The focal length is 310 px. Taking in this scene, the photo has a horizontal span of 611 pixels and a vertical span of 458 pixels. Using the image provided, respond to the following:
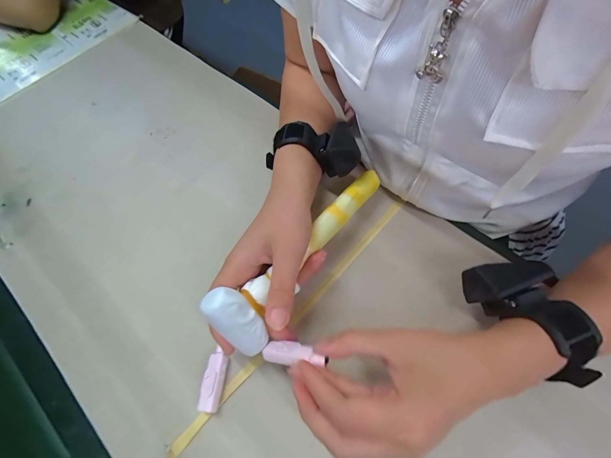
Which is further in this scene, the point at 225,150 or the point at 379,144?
the point at 225,150

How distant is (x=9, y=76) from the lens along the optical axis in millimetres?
499

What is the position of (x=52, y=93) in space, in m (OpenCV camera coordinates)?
(-0.386, -0.207, 0.475)

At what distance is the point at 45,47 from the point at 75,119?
8.20 inches

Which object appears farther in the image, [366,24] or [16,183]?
[16,183]

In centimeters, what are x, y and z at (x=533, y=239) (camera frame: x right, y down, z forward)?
(27.7, 1.3, 37.9)

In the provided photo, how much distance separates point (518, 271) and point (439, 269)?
0.084 m

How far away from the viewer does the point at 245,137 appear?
16.96 inches

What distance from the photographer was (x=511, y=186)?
224 millimetres

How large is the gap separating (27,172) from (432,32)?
1.651 ft

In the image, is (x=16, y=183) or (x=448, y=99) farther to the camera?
(x=16, y=183)

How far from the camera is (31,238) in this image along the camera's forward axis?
0.369 meters

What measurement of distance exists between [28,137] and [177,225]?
10.04 inches

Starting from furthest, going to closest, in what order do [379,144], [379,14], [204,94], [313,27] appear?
[204,94], [379,144], [313,27], [379,14]

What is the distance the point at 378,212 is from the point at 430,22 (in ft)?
0.632

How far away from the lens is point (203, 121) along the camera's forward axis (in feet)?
1.404

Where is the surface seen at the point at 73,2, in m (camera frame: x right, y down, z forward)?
(-0.430, -0.419, 0.575)

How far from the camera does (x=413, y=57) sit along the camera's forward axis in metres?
0.204

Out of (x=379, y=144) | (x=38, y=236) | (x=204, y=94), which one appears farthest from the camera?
(x=204, y=94)

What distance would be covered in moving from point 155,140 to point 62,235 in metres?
0.163

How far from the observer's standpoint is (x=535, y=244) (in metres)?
0.385

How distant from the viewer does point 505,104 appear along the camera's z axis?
19.0cm

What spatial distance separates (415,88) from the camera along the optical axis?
217 millimetres
